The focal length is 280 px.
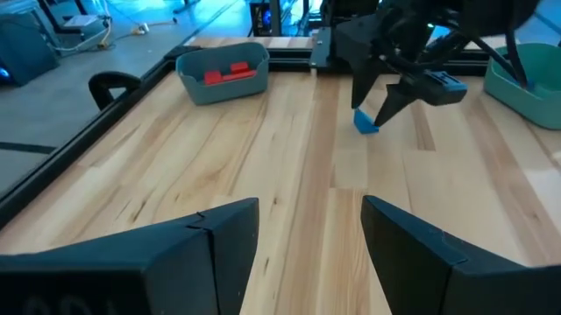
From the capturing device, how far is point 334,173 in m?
0.348

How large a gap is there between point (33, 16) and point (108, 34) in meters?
0.686

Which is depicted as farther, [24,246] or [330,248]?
[24,246]

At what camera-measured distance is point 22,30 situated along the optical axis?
250.6cm

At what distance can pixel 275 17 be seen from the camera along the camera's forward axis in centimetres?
174.3

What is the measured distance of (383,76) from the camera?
0.522 m

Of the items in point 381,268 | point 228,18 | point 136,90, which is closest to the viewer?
point 381,268

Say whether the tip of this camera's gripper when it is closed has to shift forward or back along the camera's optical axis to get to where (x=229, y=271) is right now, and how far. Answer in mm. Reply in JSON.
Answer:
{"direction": "back", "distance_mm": 40}

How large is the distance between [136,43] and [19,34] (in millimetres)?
966

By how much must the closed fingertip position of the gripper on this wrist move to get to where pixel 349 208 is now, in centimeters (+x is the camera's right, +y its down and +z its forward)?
(6.1, 3.3, 19.9)

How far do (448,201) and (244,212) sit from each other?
0.955ft

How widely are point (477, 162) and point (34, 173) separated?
561 millimetres

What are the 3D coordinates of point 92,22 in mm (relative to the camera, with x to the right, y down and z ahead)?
(-2242, -1624, 3296)

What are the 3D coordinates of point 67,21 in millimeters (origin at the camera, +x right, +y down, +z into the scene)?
(-2571, -1654, 3336)

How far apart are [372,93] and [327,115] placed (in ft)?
0.339

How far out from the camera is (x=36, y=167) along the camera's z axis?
0.369 m

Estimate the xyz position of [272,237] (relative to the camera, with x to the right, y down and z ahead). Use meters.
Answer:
(-0.011, 0.079, 0.289)

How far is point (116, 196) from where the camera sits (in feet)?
1.137

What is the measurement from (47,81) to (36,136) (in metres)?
0.970

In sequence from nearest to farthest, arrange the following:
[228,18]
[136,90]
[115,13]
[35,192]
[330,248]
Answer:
[330,248] < [35,192] < [136,90] < [228,18] < [115,13]

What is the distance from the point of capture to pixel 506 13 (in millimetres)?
224

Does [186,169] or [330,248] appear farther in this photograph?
[186,169]

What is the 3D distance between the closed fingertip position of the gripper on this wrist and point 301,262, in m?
0.175

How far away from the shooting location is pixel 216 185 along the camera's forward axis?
347mm

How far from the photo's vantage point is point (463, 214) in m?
0.292

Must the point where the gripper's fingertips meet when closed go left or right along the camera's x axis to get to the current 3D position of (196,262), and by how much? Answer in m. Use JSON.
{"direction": "left", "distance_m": 0.026}
